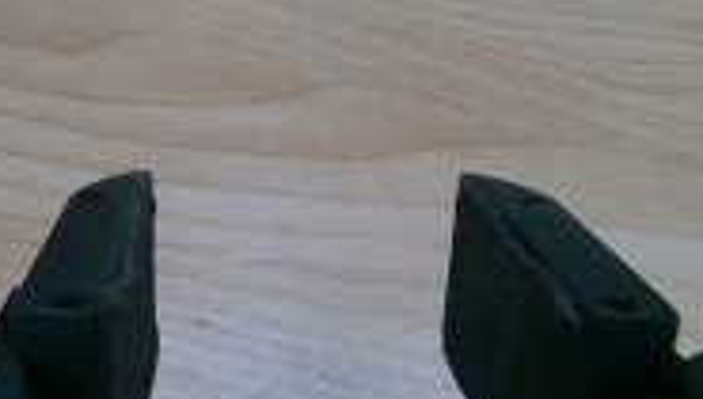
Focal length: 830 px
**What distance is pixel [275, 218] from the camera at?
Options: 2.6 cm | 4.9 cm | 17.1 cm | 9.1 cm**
17.1 cm

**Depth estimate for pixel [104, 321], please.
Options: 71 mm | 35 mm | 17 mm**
71 mm

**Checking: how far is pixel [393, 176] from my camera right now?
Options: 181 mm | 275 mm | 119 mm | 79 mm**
181 mm

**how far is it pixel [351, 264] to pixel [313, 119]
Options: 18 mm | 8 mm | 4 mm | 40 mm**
40 mm

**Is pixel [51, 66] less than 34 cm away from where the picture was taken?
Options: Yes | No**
Yes

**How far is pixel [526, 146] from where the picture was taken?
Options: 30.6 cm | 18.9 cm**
18.9 cm

